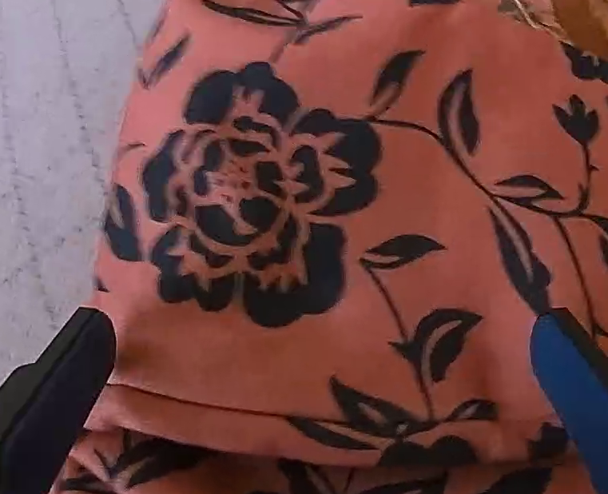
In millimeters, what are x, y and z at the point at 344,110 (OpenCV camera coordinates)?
(12, -41, 144)

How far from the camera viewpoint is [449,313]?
0.411ft

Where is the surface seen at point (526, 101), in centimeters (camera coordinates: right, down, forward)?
(7.7, -4.8, 15.1)

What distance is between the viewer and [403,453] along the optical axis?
110 mm

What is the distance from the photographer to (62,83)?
0.621 feet

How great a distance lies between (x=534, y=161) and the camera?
0.143 metres

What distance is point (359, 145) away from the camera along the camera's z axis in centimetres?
14.2

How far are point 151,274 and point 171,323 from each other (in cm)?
1.5

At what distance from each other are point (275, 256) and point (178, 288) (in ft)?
0.089

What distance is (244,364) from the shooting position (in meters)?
0.120

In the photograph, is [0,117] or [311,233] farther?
[0,117]

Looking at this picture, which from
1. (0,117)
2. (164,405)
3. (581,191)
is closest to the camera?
(164,405)

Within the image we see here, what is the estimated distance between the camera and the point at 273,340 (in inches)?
4.88

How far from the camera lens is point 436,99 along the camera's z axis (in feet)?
0.485

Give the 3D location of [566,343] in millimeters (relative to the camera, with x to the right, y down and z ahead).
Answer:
(57, 23, 96)

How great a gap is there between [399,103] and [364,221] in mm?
40

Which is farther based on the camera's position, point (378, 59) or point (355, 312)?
point (378, 59)

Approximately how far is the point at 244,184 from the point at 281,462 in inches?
3.03

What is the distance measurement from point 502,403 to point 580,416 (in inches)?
1.11

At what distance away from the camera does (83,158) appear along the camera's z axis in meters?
0.173

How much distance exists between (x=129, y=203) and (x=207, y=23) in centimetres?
6.8

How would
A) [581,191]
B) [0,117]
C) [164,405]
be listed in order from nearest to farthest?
[164,405] → [581,191] → [0,117]

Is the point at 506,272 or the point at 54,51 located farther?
the point at 54,51
